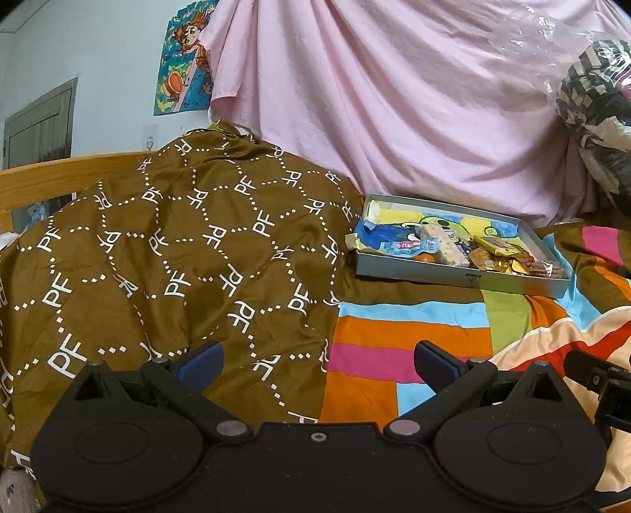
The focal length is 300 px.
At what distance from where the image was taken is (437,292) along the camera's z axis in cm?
38.2

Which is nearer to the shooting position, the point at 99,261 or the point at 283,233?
the point at 99,261

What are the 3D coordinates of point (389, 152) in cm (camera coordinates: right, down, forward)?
(14.5, -24.3, 55.9)

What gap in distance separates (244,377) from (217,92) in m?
0.610

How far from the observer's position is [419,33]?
471 millimetres

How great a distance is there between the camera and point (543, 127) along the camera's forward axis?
1.588 ft

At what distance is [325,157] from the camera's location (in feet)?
1.919

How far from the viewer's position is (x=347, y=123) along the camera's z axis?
21.33 inches

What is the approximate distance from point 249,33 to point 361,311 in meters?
0.667

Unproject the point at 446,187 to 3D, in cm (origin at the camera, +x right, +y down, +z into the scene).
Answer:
(26.0, -17.2, 54.7)

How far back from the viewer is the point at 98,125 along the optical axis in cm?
71.2

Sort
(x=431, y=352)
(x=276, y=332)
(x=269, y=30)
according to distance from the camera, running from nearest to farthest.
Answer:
(x=431, y=352)
(x=276, y=332)
(x=269, y=30)

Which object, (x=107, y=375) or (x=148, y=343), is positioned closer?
(x=107, y=375)

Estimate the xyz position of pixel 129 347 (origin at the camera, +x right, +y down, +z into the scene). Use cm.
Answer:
(-14.3, 5.7, 18.3)

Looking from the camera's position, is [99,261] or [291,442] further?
[99,261]

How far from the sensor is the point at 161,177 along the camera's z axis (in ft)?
1.158

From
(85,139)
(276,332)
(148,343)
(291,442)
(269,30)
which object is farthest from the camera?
(85,139)

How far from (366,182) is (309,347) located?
406 millimetres

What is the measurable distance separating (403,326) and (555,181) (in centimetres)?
59.7

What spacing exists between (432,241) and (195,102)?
69.2cm

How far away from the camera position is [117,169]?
40.6 centimetres

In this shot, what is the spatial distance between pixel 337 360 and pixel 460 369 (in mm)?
213

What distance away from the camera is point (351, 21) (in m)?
0.483
